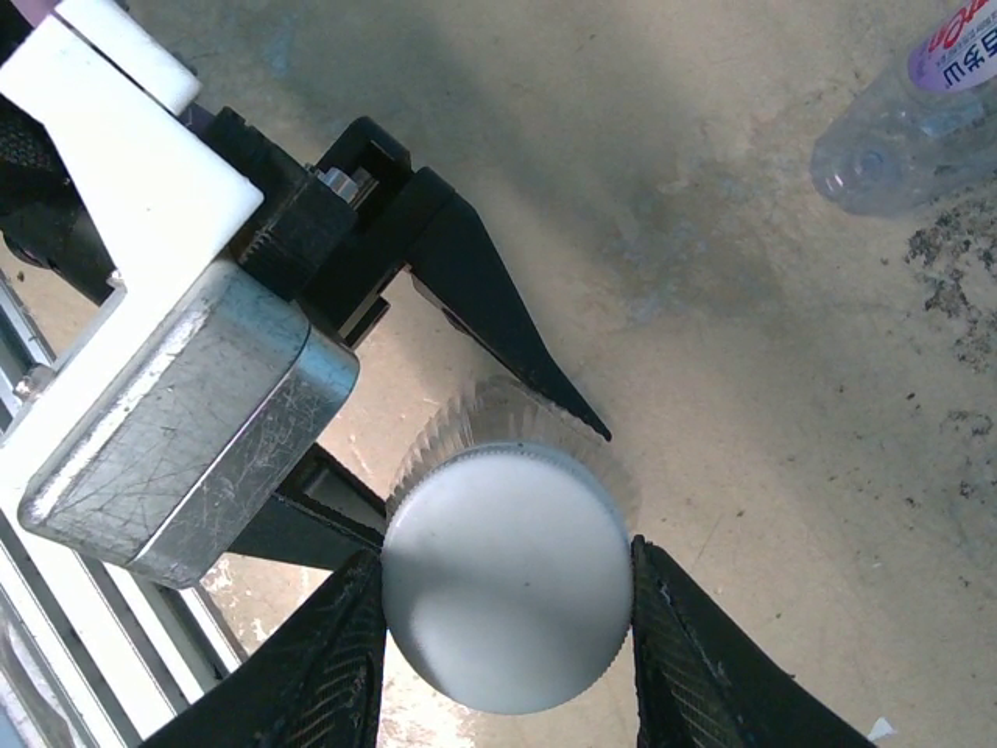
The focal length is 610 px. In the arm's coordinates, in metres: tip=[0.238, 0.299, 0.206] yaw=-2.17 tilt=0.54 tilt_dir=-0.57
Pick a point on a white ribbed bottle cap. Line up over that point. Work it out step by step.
White ribbed bottle cap: pixel (507, 557)
Spot straight below the gripper: (508, 578)
Gap right in the image ≈ 0.000 m
Gap up in the image ≈ 0.005 m
Image right, in the arm's axes = (cos(yaw), sin(yaw)) = (cos(-2.17), sin(-2.17)) = (-0.564, -0.826)
Image up, in the arm's axes = (-sin(yaw), cos(yaw)) = (0.826, -0.564)
Move = gap right × image right + gap up × image up = 0.000 × (-0.564, -0.826) + 0.005 × (0.826, -0.564) = (0.004, -0.003) m
Goal = tip + move = (0.238, 0.299) + (0.004, -0.003) = (0.242, 0.296) m
Length of the move = √(0.004² + (-0.003)²) = 0.005 m
Lined up to begin with (within 0.02 m)? 0.005 < 0.02, so yes
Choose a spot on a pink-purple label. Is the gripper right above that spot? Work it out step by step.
Pink-purple label: pixel (954, 61)
Spot straight below the gripper: (508, 578)
Gap right in the image ≈ 0.136 m
Gap up in the image ≈ 0.132 m
Image right, in the arm's axes = (cos(yaw), sin(yaw)) = (cos(-2.17), sin(-2.17)) = (-0.564, -0.826)
Image up, in the arm's axes = (-sin(yaw), cos(yaw)) = (0.826, -0.564)
Move = gap right × image right + gap up × image up = 0.136 × (-0.564, -0.826) + 0.132 × (0.826, -0.564) = (0.032, -0.187) m
Goal = tip + move = (0.238, 0.299) + (0.032, -0.187) = (0.270, 0.112) m
Length of the move = √(0.032² + (-0.187)²) = 0.190 m
Lined up (within 0.02 m)? 0.190 ≥ 0.02, so no
